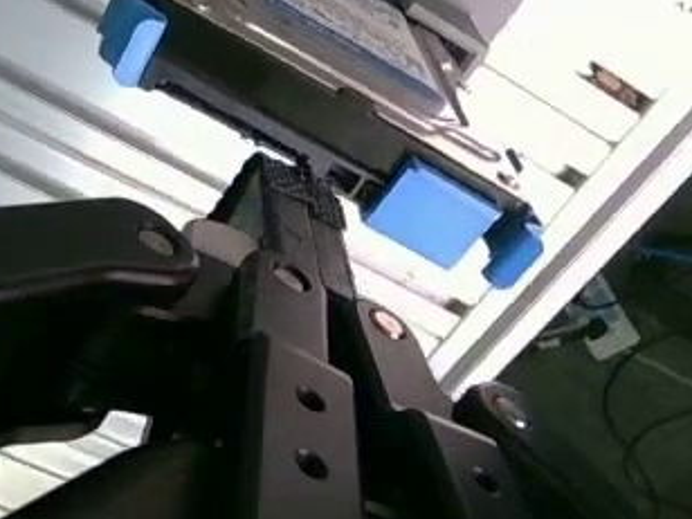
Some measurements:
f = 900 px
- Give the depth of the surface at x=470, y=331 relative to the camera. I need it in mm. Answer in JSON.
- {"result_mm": 439}
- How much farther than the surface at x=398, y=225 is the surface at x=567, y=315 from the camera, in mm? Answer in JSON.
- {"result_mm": 1226}
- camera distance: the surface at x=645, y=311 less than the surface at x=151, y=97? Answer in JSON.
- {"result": false}
